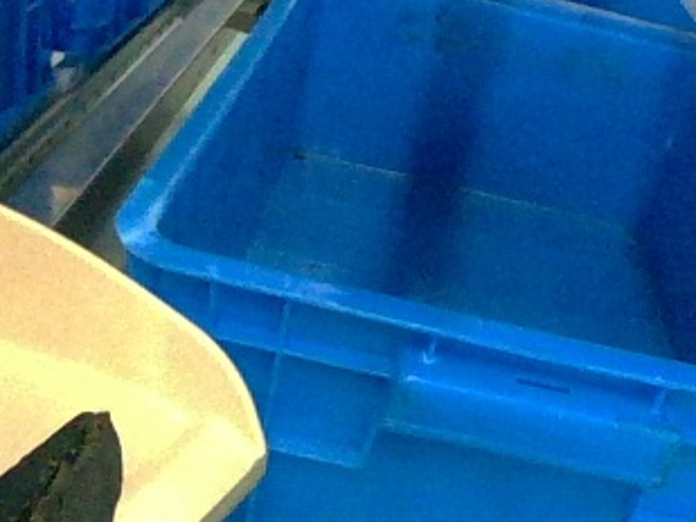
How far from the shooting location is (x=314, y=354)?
31.9 centimetres

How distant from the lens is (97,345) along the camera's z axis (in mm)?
283

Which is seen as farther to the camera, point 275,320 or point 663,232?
point 663,232

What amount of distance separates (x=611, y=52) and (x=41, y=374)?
517mm

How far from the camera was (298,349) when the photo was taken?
319 mm

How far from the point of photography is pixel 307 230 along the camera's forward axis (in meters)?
0.66

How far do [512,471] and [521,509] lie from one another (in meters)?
0.02

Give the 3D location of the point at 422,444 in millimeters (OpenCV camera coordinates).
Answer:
(28, 69, 341)

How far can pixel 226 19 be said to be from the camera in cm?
91.0

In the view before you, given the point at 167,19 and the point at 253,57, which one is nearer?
the point at 253,57

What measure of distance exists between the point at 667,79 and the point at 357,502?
45.3 cm

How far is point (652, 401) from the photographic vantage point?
31.5 cm

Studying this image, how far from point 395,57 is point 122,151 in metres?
0.22

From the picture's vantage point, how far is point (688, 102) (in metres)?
0.67

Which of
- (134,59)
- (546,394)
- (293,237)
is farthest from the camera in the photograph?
(134,59)

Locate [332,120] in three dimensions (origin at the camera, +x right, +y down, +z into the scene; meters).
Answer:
(-0.012, -0.113, 0.723)

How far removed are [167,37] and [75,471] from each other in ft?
2.62

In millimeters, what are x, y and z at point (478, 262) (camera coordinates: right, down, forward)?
(97, 1, 666)

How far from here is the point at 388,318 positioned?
12.04 inches

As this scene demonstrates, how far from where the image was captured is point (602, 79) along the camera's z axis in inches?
26.70

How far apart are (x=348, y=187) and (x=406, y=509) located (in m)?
0.38

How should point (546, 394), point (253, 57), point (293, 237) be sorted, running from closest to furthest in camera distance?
1. point (546, 394)
2. point (253, 57)
3. point (293, 237)

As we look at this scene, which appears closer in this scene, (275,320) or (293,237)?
(275,320)
